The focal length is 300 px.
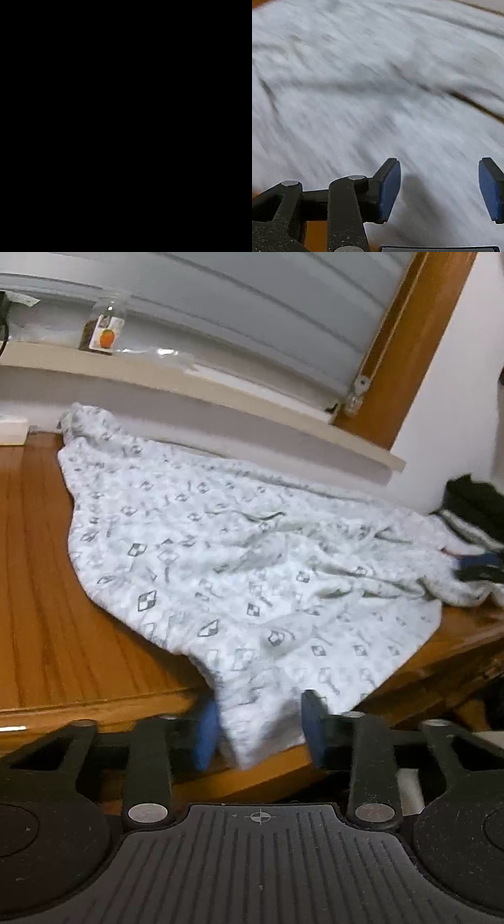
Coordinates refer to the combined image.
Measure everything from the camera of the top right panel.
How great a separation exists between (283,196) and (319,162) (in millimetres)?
108

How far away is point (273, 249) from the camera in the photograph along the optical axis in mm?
63

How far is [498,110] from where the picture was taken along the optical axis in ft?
0.743

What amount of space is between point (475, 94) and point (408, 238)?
138 millimetres

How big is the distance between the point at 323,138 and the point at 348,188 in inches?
4.63

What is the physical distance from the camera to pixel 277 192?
0.090 m

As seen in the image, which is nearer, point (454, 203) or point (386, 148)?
point (454, 203)

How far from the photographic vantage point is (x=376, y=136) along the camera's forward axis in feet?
0.689

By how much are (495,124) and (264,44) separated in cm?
24.9

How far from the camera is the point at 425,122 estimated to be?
0.221 metres

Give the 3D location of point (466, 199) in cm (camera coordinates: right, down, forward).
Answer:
(5.0, 4.3, 16.9)

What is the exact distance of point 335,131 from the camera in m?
0.213

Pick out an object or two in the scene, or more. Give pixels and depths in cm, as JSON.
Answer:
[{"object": "garment", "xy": [359, 72], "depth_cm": 27.2}]

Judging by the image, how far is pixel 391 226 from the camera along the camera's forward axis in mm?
164

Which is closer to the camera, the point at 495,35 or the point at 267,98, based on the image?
the point at 267,98

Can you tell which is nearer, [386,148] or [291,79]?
[386,148]

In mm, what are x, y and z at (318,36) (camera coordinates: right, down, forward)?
(-69, -99, 332)

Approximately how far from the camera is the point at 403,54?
0.296 m
